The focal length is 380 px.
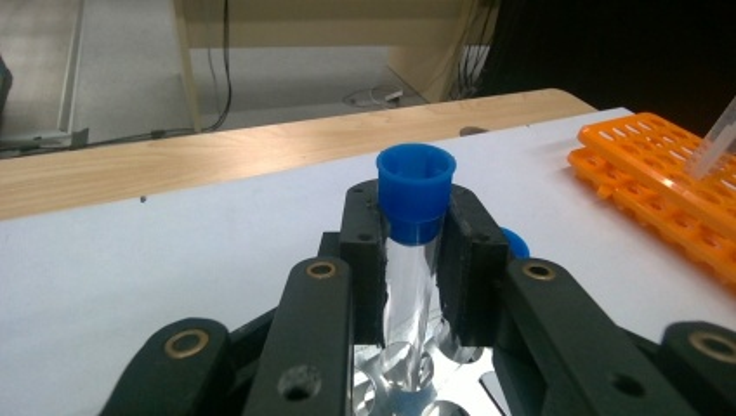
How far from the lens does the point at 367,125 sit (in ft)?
1.396

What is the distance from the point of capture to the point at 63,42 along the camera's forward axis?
193.7 centimetres

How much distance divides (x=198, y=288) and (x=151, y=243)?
50mm

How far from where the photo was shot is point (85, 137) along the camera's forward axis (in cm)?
138.0

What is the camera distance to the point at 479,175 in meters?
0.349

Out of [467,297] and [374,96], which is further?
[374,96]

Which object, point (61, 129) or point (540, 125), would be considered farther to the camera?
point (61, 129)

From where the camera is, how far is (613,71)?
1118 mm

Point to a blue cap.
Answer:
[414,184]

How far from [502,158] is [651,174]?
123mm

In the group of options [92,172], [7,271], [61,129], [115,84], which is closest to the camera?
[7,271]

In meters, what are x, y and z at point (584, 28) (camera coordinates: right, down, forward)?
(0.673, -0.560, 1.164)

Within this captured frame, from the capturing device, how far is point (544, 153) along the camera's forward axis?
397mm

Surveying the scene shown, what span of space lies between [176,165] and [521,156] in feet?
1.086

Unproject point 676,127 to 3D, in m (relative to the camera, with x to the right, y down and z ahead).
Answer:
(0.311, -0.082, 0.377)

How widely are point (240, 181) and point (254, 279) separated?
0.097m

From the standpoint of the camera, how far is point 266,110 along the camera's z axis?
170.6 centimetres

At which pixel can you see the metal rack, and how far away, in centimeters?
(408, 383), 9.8 centimeters

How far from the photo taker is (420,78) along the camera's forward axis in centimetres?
197.7
